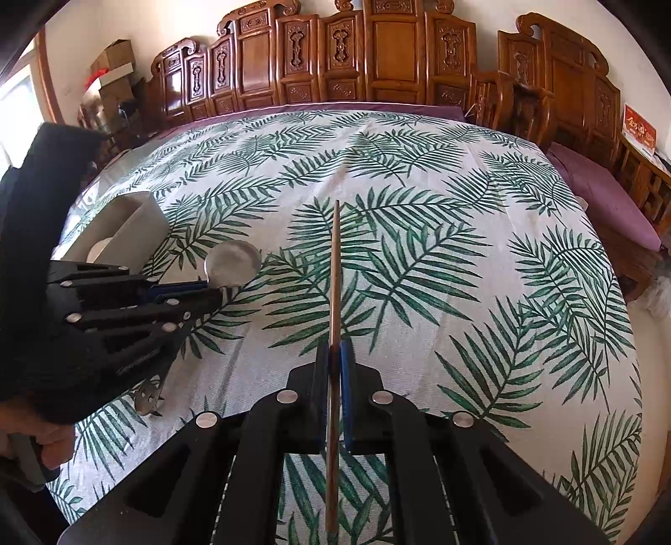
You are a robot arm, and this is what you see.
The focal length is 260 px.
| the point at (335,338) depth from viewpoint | 0.123 metres. |
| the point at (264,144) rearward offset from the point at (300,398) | 0.301 metres. |
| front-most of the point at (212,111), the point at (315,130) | The point at (315,130). |
